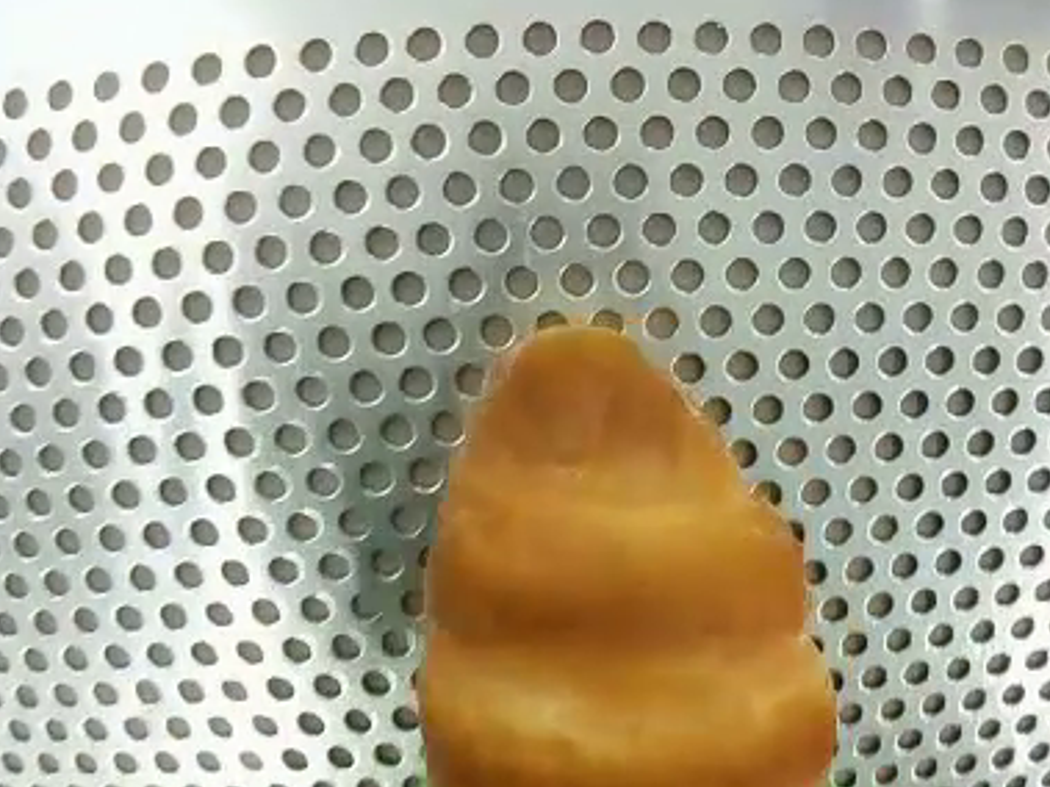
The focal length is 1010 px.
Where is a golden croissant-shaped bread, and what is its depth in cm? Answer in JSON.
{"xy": [630, 708], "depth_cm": 10.3}
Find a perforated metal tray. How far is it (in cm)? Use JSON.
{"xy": [162, 203], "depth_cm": 13.1}
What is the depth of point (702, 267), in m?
0.14
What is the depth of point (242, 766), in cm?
16.3
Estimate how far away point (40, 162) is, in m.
0.13
